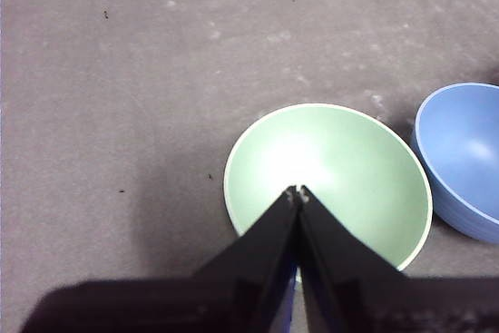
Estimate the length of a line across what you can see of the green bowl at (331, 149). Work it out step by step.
True size ~ 14.9 cm
Opposite edges: (230, 156), (431, 201)
Size in pixels = sqrt((431 - 230)**2 + (201 - 156)**2) = 206 px
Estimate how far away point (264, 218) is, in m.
0.105
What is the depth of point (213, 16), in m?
0.525
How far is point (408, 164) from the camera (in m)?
0.324
